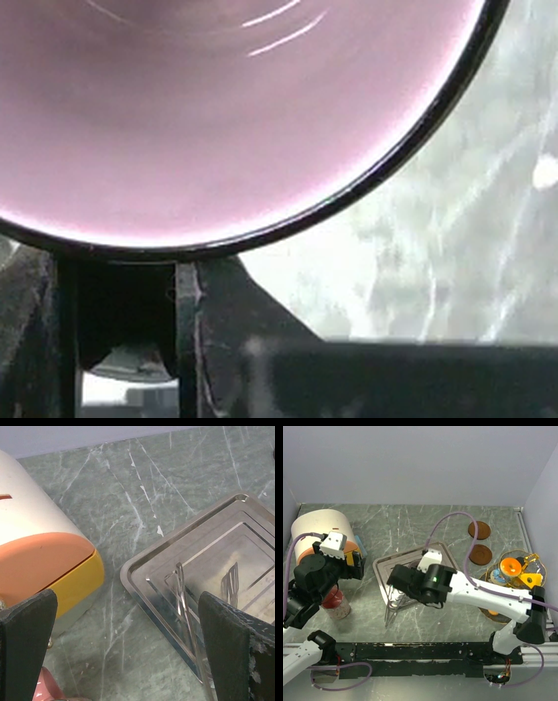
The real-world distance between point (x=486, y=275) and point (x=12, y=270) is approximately 10.2 inches.
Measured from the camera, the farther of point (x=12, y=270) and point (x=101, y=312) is point (x=101, y=312).
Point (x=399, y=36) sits 4.5 inches from the camera.
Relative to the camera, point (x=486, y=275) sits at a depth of 13.4 inches.
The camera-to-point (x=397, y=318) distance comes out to 13.8 inches.
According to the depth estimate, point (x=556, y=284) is 13.3 inches from the camera.
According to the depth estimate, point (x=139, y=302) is 5.1 inches from the camera.
